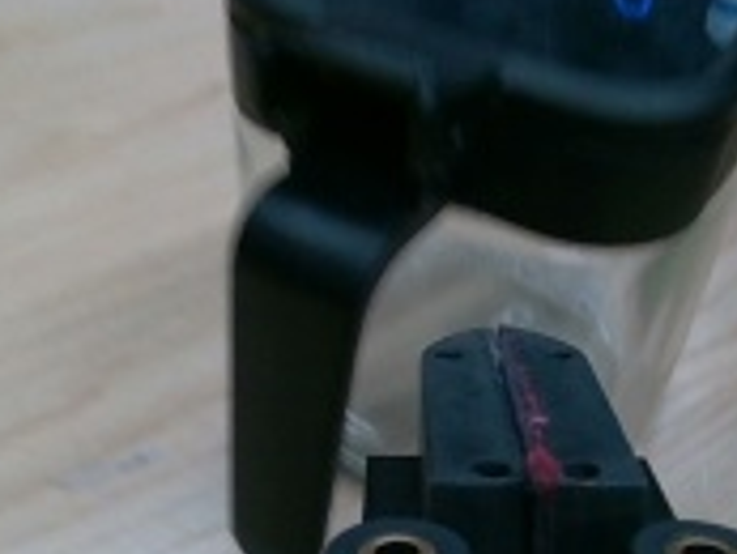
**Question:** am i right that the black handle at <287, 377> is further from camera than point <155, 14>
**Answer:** No.

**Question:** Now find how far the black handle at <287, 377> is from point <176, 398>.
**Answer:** Around 6.8 cm.

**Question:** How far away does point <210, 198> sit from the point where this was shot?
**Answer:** 24.0 cm from the camera.

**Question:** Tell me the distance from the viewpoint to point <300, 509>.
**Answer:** I'd estimate 13.8 cm.

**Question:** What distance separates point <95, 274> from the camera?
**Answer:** 21.4 cm from the camera.

